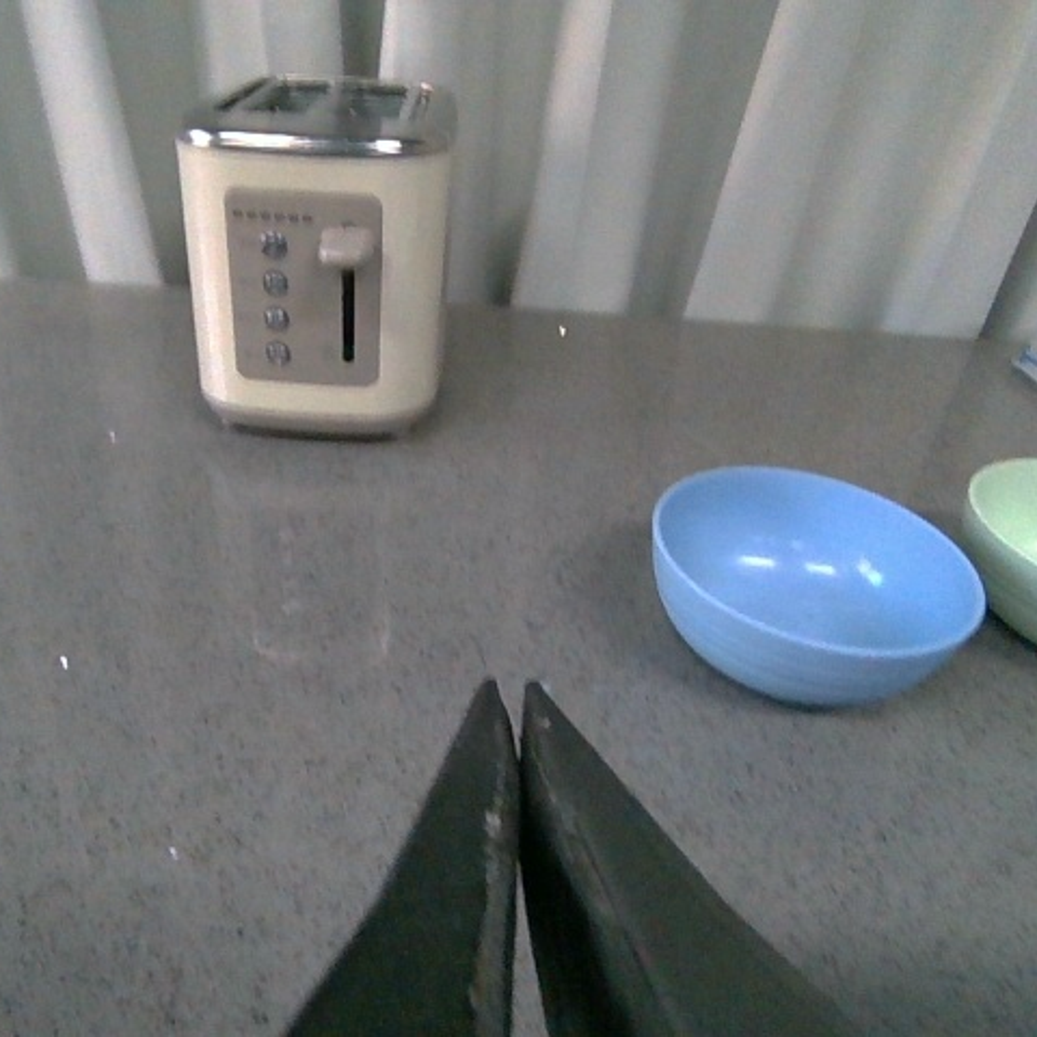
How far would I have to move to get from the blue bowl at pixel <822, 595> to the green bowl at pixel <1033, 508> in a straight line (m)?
0.140 meters
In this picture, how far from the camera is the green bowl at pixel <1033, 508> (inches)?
17.4 inches
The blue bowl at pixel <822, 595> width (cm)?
12.3 centimeters
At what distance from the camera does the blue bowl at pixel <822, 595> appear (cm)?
40.6 centimeters
